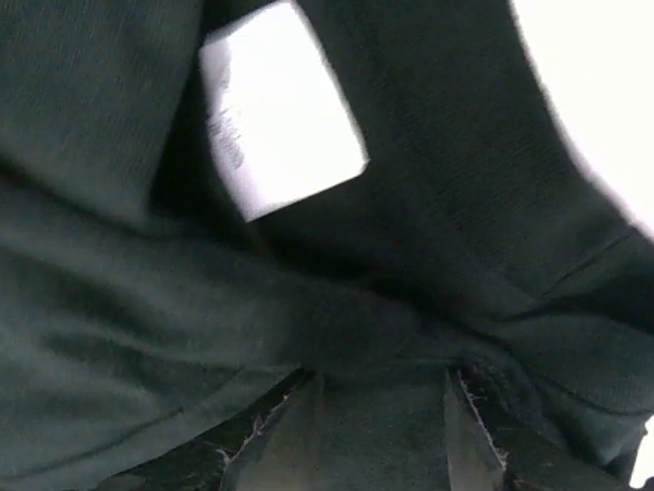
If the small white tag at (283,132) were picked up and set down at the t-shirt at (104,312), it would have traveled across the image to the left.
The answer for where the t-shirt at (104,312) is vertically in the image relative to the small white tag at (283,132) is down.
